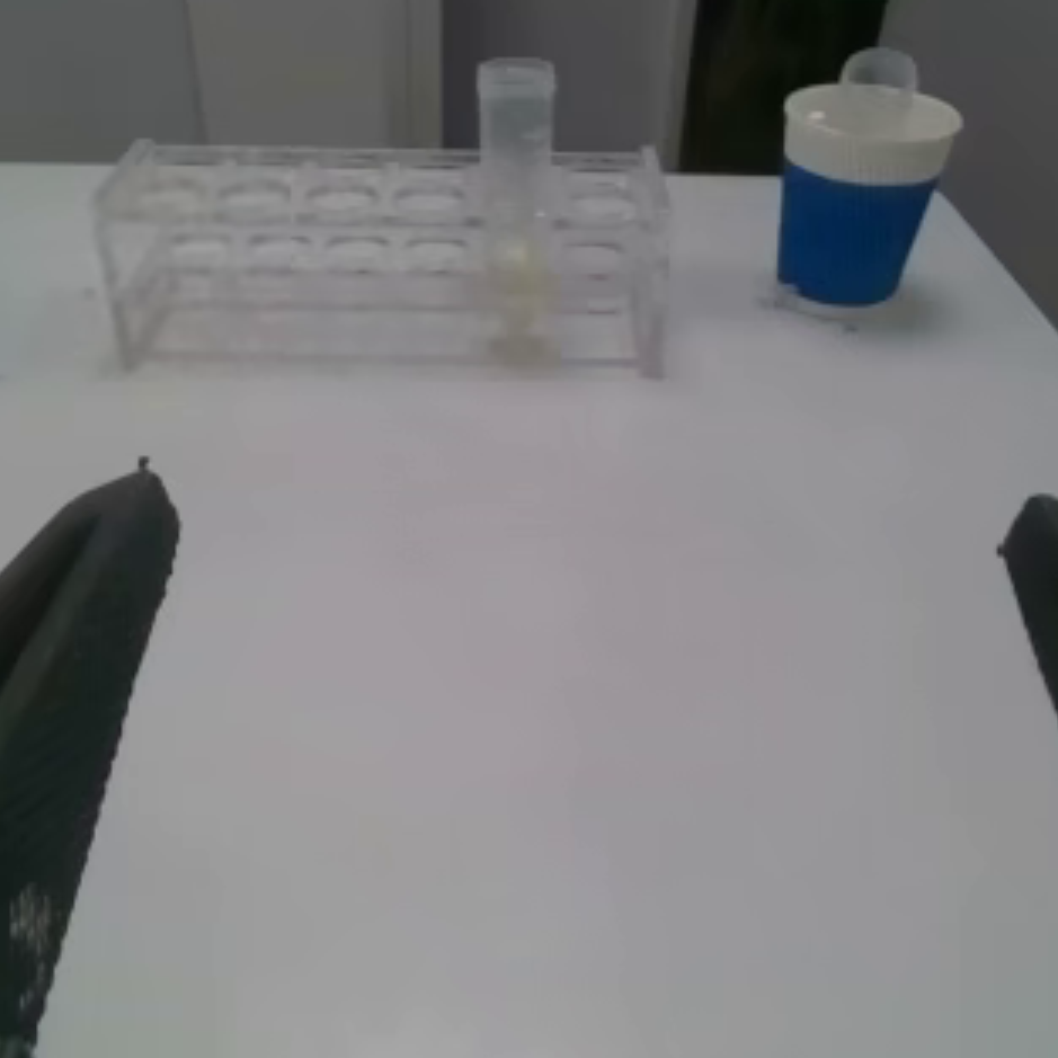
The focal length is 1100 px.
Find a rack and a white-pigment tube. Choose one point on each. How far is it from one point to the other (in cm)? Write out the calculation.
Rack: at (373, 255), depth ≈ 48.2 cm
White-pigment tube: at (515, 204), depth ≈ 46.4 cm
Offset in the image plane ≈ 6.4 cm
Depth offset = 48.2 - 46.4 = 1.8 cm
Distance = sqrt(offset in the image plane^2 + depth offset^2) = sqrt(6.4^2 + 1.8^2) = 6.6 cm
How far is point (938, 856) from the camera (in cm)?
29.3
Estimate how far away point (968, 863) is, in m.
0.291
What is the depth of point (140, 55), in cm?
131.5
